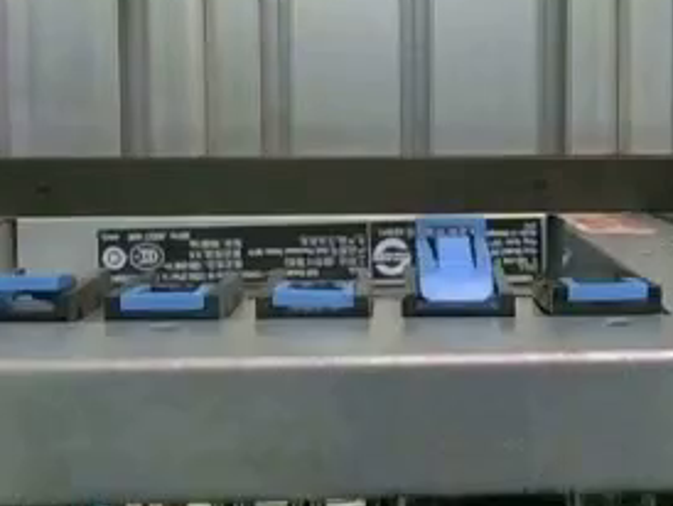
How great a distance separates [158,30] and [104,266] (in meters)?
0.068

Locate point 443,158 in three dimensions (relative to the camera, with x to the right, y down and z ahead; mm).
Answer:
(29, -26, 263)

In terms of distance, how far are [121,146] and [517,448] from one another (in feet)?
0.642

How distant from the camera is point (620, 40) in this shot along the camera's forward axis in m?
0.271

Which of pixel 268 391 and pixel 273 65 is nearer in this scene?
pixel 268 391

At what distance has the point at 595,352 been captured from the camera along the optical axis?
0.113 metres

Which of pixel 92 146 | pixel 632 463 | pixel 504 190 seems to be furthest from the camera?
pixel 92 146

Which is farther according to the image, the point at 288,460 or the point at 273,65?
the point at 273,65

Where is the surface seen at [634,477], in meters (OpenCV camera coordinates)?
(0.035, 0.027, 0.113)

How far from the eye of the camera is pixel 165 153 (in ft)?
0.927

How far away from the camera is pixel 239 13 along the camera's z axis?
0.276m

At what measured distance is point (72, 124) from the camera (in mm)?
282

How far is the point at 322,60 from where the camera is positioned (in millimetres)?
277

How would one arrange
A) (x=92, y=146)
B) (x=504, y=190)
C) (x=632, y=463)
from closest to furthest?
1. (x=632, y=463)
2. (x=504, y=190)
3. (x=92, y=146)

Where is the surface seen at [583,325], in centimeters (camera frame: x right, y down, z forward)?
(3.3, 1.0, 12.6)

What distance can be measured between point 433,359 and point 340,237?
153 mm

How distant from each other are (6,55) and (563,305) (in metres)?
0.204

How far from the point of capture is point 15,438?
11.7 centimetres

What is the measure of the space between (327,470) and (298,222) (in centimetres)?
15.4

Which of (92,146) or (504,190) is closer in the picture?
(504,190)

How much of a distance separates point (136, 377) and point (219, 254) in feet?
0.502

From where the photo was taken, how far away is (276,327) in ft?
0.422

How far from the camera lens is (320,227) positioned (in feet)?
0.871
